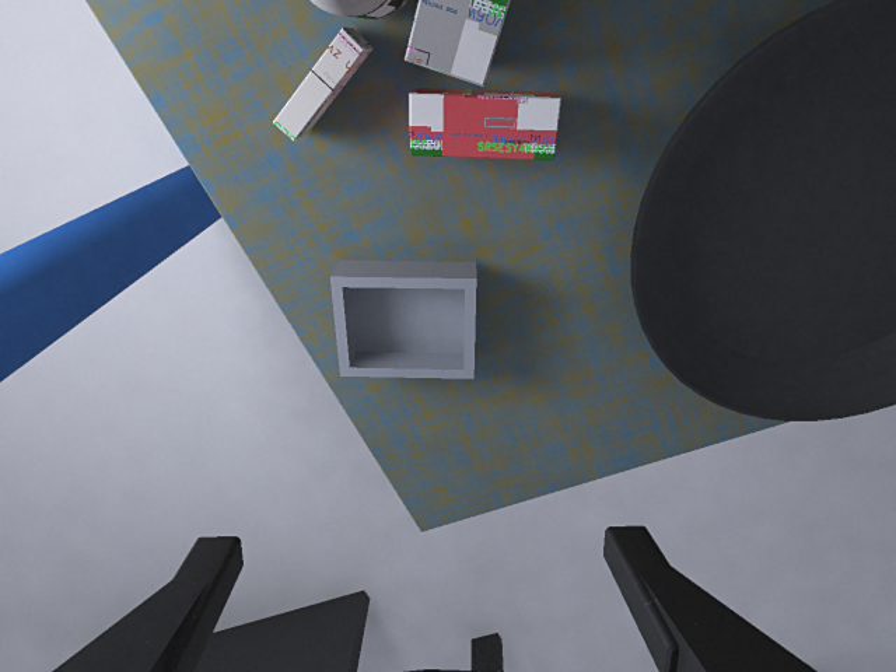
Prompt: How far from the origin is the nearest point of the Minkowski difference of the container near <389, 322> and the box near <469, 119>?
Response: 7.5 centimeters.

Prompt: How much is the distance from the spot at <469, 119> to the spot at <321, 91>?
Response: 8.3 centimeters.

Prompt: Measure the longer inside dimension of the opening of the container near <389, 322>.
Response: 7.9 centimeters.

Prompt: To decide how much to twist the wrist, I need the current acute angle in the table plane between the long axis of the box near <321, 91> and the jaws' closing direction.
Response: 48 deg.

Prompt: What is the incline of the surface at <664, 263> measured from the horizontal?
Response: 36 deg.

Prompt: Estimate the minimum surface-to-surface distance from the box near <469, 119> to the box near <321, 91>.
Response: 3.1 centimeters.

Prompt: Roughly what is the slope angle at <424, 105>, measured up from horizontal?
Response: 0 deg.

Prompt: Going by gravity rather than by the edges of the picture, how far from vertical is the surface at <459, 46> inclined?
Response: 90 deg.

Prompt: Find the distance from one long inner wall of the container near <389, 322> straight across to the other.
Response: 6.0 centimeters.

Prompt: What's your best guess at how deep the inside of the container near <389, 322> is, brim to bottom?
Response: 2.3 centimeters.

